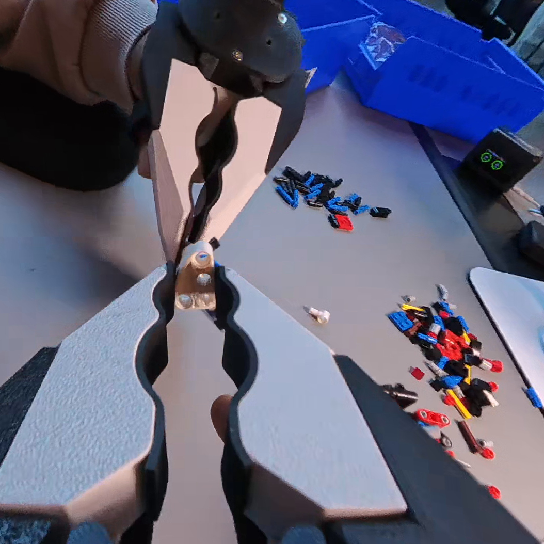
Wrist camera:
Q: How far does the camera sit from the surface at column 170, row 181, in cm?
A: It's roughly 19.6 centimeters from the lens.
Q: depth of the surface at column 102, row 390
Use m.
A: Estimated at 0.077 meters.
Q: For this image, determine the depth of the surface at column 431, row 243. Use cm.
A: Estimated at 49.4 centimeters.
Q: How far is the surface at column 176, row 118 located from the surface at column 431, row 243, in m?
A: Somewhere around 0.363 meters.
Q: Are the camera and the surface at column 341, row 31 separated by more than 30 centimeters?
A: yes
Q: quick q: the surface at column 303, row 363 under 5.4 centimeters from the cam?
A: no
